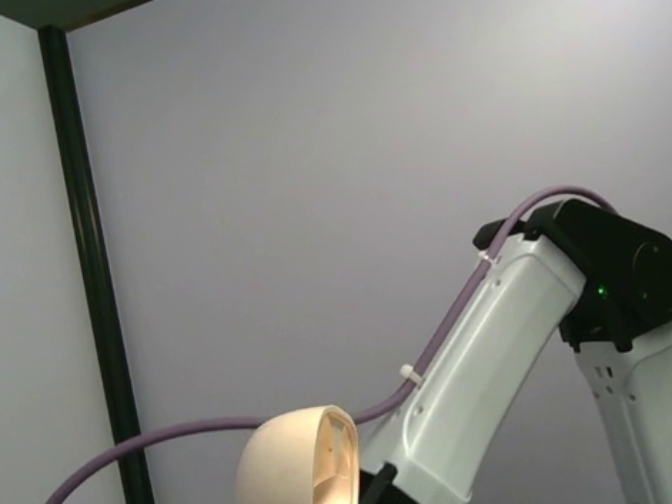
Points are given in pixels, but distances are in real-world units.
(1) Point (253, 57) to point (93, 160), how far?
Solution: 12.5 inches
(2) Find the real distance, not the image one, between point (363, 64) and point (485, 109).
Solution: 7.4 inches
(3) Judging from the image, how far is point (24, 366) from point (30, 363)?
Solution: 0.4 inches
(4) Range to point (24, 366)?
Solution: 34.8 inches
